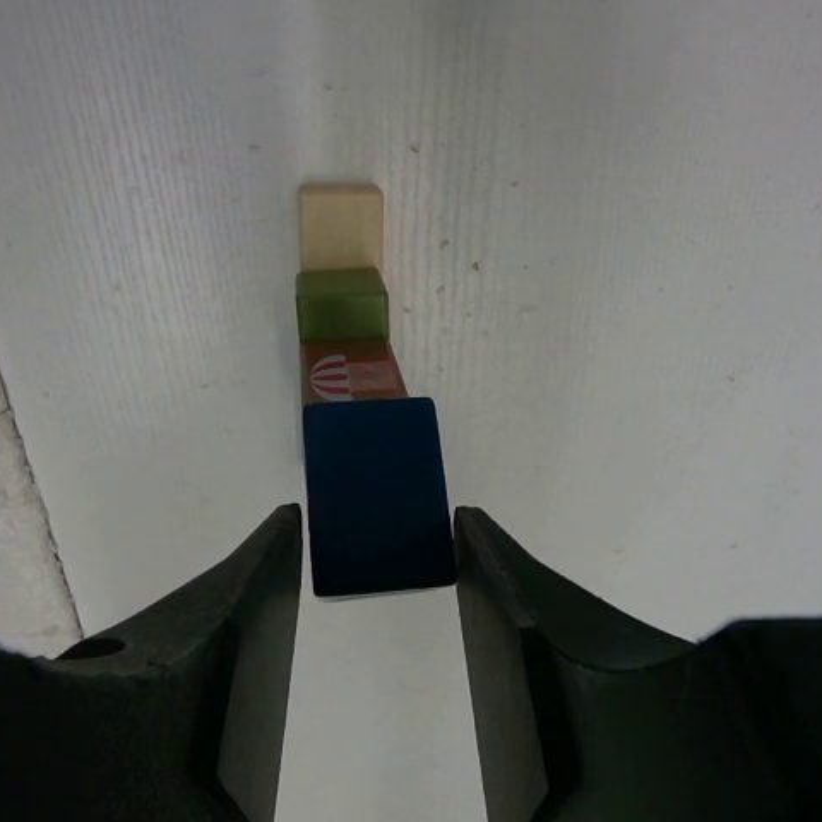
Using a camera frame where z increases straight out from the lens, is the z value of the olive green block at (341, 303) smaller than that of the dark blue block at (375, 494)?
no

Turn the image upside down: which of the tan block at (341, 221) or the dark blue block at (375, 494) would now appear lower?
the tan block

